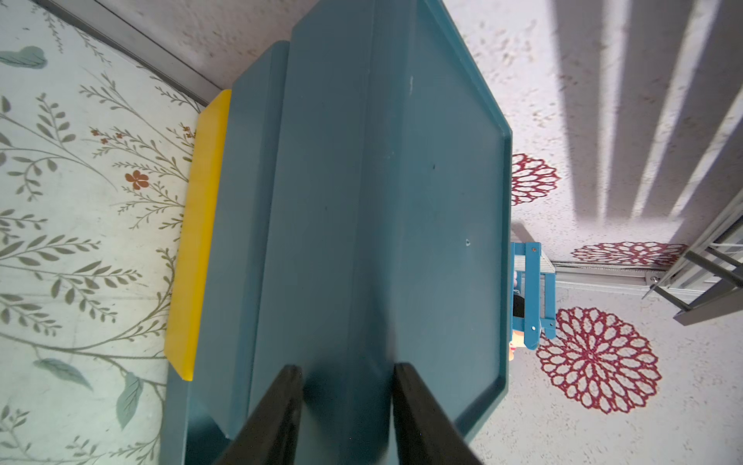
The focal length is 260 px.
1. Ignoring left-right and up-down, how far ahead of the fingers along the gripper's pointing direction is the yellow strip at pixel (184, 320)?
7.5 centimetres
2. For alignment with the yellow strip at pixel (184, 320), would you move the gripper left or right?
left
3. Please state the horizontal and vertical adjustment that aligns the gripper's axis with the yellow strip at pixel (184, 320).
12.0 centimetres to the left / 4.9 centimetres down
